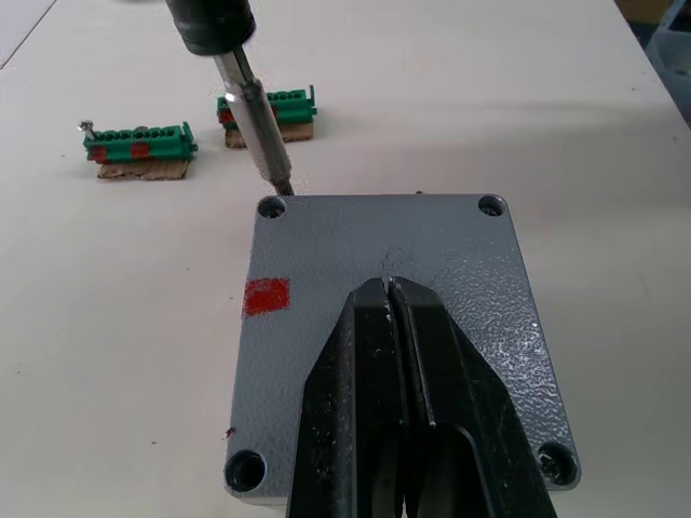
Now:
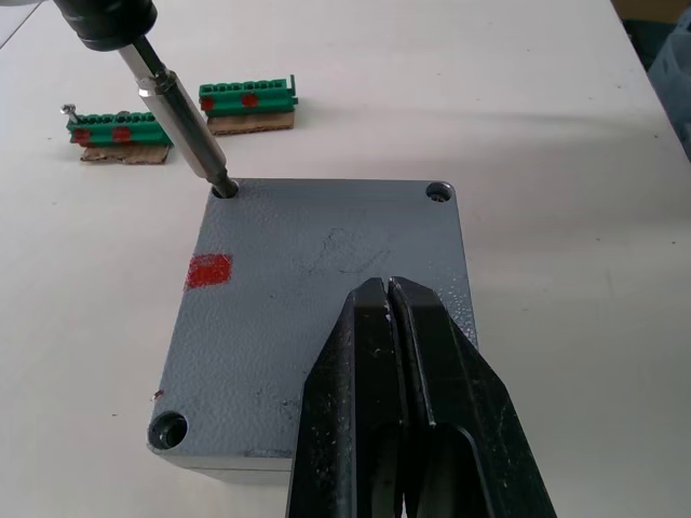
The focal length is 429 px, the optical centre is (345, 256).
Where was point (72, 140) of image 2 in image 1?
[89, 158]
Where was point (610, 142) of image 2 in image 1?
[630, 145]
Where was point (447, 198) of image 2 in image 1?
[499, 211]
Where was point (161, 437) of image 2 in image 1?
[234, 477]
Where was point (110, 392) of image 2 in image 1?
[149, 419]
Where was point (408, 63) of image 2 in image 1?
[422, 69]
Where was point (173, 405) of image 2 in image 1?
[247, 443]
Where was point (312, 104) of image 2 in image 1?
[330, 113]
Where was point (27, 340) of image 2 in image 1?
[57, 367]
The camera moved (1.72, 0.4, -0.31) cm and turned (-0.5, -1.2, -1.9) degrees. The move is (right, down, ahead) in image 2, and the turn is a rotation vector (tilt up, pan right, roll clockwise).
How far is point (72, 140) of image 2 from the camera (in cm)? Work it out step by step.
In image 1: (89, 158)
Lens distortion: small
Without the rotation = (89, 158) rotated by (0.5, 1.2, 1.9) degrees = (104, 147)
Shift in x = 104 - 72 = 32 px
Pixels from centre = 104 - 345 = -241 px
Depth = (focal length × move right - pixels from centre × move ahead) / shift = (429 × 1.72 - (-241) × (-0.31)) / 32 = (737.88 - 74.71) / 32 = 663.17 / 32 = 20.7 cm
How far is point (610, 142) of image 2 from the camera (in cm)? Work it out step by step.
In image 1: (630, 145)
Lens distortion: small
Without the rotation = (630, 145) rotated by (0.5, 1.2, 1.9) degrees = (647, 149)
Shift in x = 647 - 610 = 37 px
Pixels from centre = 647 - 345 = 302 px
Depth = (focal length × move right - pixels from centre × move ahead) / shift = (429 × 1.72 - 302 × (-0.31)) / 37 = (737.88 - (-93.62)) / 37 = 831.5 / 37 = 22.5 cm
